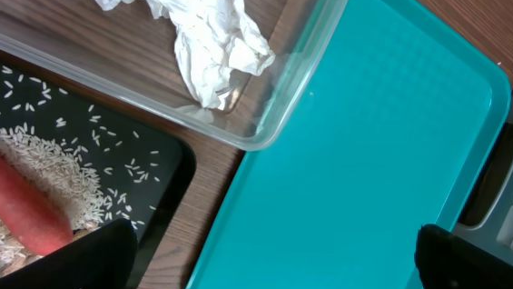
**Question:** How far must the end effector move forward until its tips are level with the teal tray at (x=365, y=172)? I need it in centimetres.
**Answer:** 21.9 centimetres

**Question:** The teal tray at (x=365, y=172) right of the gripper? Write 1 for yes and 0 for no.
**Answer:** 1

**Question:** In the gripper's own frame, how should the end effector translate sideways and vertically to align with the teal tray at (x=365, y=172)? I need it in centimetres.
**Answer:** 10.4 centimetres to the right, 12.3 centimetres down

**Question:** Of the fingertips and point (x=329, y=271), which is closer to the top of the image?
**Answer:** the fingertips

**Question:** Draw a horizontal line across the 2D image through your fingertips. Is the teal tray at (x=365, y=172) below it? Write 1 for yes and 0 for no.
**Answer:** 0

